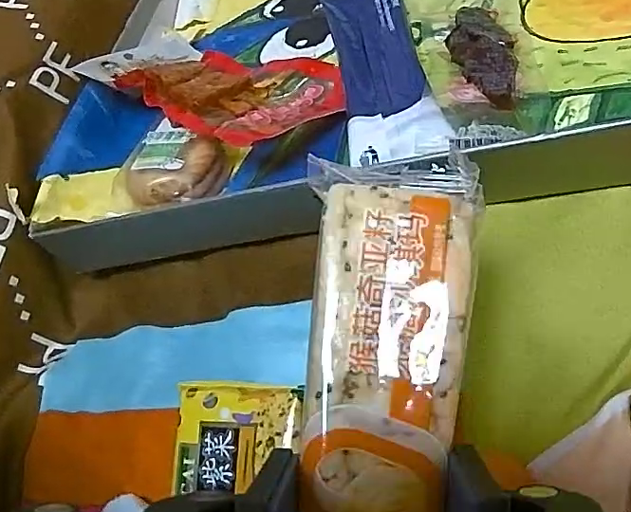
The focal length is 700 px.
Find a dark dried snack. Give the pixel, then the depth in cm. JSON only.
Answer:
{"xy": [484, 55], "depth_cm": 27.6}

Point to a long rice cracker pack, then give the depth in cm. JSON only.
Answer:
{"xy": [389, 320], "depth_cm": 13.8}

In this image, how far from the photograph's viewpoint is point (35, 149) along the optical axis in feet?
1.138

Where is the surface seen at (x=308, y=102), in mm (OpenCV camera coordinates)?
(-4, -72, 326)

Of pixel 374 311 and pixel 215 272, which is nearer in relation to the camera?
pixel 374 311

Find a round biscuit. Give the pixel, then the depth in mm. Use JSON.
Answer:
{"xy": [176, 178], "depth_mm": 309}

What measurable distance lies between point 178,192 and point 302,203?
7.1 cm

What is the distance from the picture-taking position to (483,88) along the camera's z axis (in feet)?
0.866

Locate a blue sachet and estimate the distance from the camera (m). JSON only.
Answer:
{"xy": [380, 64], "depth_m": 0.303}

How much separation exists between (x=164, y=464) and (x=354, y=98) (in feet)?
0.550

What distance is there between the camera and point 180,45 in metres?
0.413

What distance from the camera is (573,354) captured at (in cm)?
21.3

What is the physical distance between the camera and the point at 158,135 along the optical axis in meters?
0.328

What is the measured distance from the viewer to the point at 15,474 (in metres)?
0.292

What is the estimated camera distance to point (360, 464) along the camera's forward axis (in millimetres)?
132

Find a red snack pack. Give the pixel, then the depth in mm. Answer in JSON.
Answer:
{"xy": [232, 93], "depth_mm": 340}

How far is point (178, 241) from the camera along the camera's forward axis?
0.302 meters

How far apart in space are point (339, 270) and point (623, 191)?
0.440ft

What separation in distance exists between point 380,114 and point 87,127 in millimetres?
173

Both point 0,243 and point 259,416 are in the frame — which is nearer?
point 259,416

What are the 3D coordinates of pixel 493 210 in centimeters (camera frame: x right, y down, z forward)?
(6.4, -1.7, 24.8)

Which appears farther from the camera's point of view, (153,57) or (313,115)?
(153,57)
